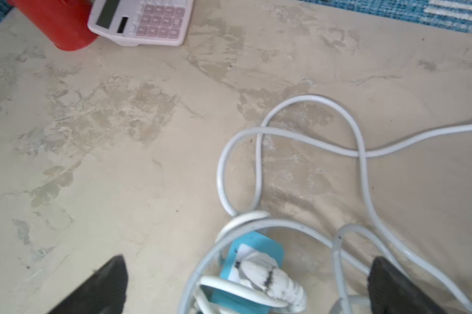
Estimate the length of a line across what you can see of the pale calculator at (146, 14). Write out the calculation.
Actual size ≈ 15.3 cm
Opposite edges: (93, 5), (189, 22)
Apparent size = √((189 − 93)² + (22 − 5)²) = 97 px
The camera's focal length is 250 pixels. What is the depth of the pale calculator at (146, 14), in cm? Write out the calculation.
Distance = focal length × actual size / apparent size = 250 × 15.3 / 97 = 39.4 cm
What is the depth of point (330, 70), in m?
0.353
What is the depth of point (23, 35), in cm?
45.7
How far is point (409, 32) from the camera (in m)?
0.364
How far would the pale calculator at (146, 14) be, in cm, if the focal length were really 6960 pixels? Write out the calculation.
Distance = focal length × actual size / apparent size = 6960 × 15.3 / 97 = 1097.8 cm
